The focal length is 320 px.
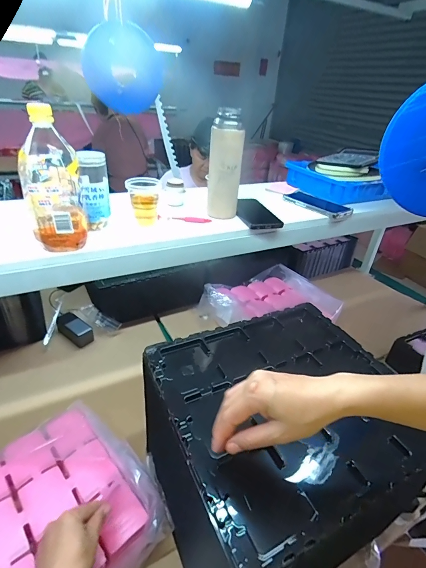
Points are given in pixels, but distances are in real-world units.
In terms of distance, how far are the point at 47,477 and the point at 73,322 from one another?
0.498 meters

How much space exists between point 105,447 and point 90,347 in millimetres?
423

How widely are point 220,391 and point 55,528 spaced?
283 mm

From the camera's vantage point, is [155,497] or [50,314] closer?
[155,497]

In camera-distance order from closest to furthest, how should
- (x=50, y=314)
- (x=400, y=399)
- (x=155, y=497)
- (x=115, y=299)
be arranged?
(x=400, y=399) < (x=155, y=497) < (x=50, y=314) < (x=115, y=299)

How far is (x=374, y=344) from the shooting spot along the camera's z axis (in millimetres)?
1133

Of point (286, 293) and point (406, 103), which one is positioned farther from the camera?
point (286, 293)

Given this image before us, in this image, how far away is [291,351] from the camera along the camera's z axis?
0.575 meters

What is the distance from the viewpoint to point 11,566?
1.616ft

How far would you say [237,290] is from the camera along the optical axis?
3.894 ft

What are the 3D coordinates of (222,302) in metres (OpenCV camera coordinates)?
(0.029, 0.061, 1.032)

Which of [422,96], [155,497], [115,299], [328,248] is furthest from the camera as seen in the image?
[328,248]

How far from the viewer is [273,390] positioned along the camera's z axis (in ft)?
1.084

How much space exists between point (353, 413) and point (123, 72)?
3.295 ft

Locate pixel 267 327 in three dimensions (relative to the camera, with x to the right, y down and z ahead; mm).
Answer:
(106, 85, 619)

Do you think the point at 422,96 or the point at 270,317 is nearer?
the point at 422,96

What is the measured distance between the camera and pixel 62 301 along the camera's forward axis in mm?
1088

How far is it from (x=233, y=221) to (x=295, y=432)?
0.475m

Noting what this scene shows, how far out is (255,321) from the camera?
2.057 ft

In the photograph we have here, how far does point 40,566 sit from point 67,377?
22.61 inches

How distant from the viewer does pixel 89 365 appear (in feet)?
3.210

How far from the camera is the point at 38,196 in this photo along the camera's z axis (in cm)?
45.6

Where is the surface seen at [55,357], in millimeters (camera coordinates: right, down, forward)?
(-483, 224, 966)
